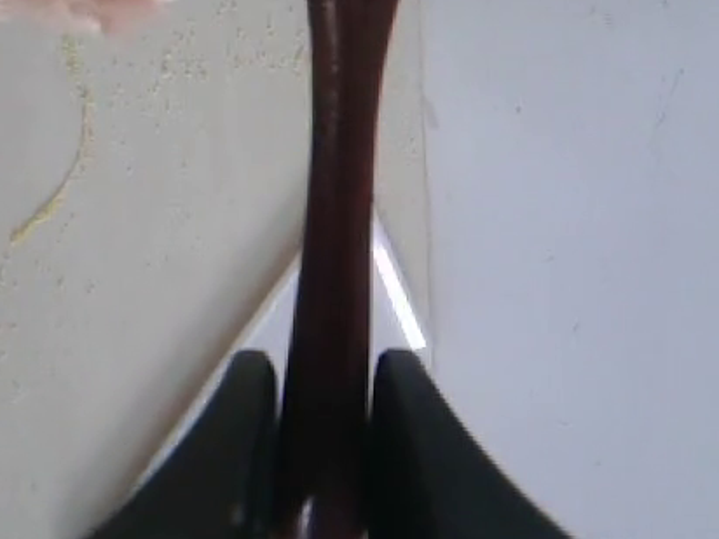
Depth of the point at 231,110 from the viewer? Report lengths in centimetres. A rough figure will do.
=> It's roughly 41cm from the lens.
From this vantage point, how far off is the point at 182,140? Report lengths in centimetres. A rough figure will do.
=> I'd estimate 38cm.
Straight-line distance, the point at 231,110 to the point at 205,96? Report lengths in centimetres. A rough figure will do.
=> Approximately 2cm.
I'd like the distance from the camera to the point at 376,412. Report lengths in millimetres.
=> It's roughly 104mm from the lens.
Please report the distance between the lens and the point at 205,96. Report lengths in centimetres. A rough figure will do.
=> Roughly 39cm.
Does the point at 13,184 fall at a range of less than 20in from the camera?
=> Yes
